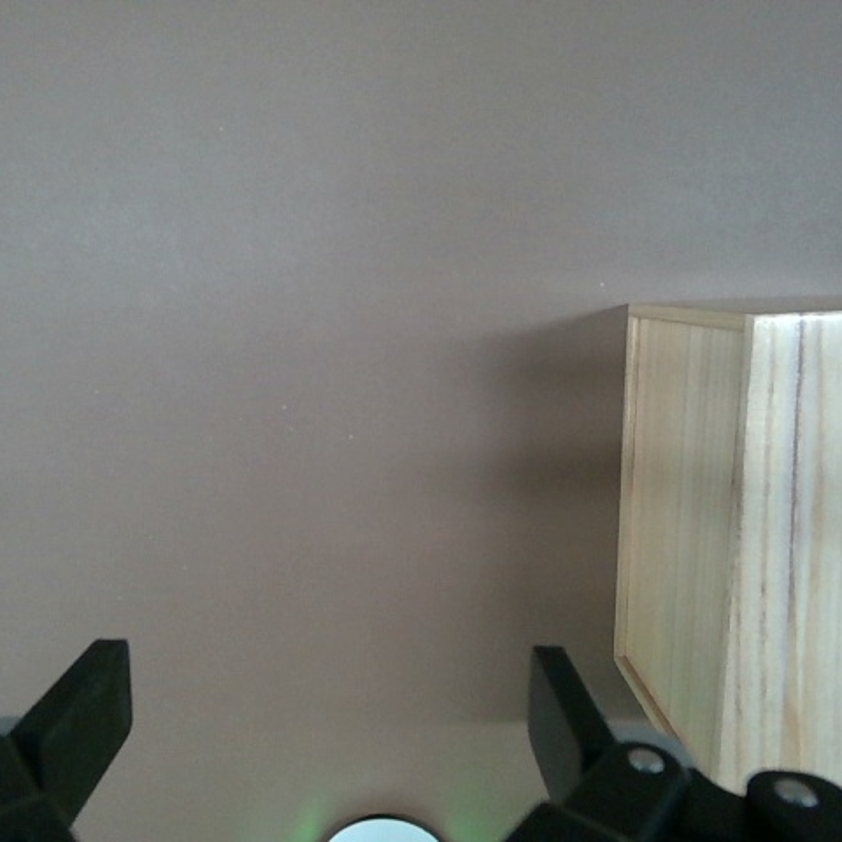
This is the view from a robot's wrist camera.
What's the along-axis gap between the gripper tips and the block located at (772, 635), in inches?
Approximately 10.2 inches.
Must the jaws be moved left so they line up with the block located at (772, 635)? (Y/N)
N.
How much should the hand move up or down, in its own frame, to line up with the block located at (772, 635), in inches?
Down by 3.7 inches.
